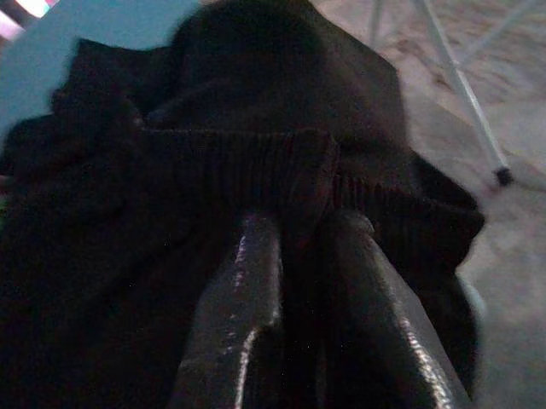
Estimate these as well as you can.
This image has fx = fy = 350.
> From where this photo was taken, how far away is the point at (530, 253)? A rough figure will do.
59cm
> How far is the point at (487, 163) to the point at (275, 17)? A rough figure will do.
72cm
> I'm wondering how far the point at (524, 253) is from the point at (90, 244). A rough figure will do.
69cm
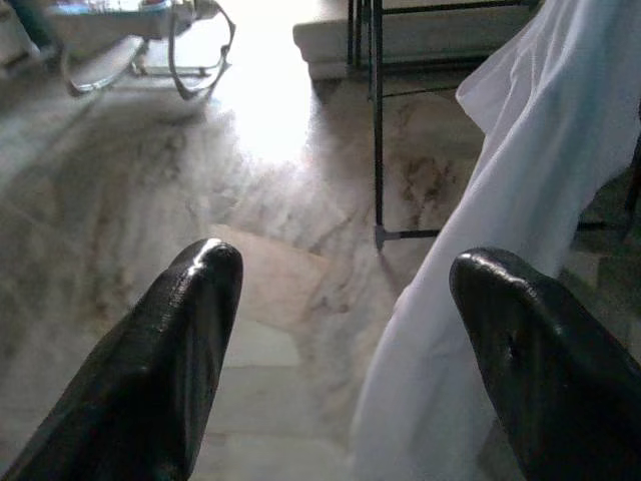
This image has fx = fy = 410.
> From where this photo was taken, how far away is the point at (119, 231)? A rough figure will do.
103cm
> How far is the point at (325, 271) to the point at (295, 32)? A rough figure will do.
86cm
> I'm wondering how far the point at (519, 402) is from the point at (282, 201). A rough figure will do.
101cm
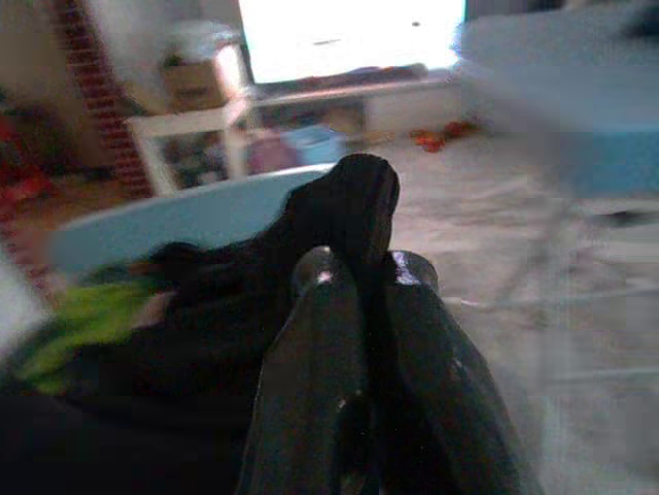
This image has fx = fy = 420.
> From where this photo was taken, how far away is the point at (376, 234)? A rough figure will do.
9cm
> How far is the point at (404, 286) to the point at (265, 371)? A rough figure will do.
3cm
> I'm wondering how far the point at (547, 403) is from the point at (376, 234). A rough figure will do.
87cm
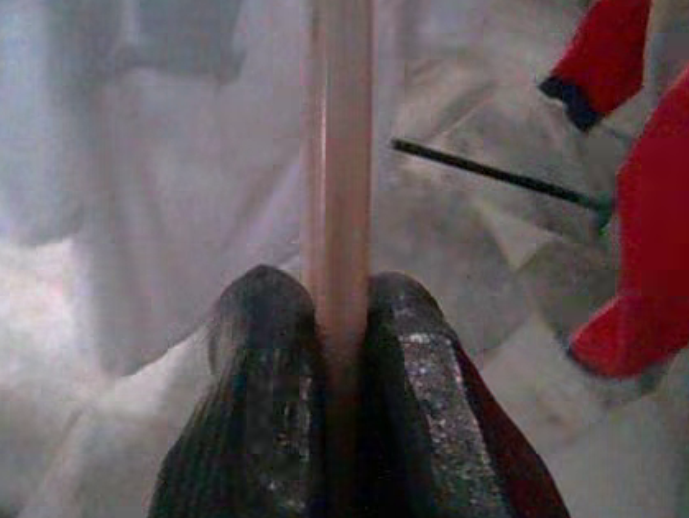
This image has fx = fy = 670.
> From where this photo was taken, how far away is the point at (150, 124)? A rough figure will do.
50cm
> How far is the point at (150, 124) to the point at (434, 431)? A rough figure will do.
48cm
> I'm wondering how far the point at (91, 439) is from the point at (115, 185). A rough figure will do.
38cm
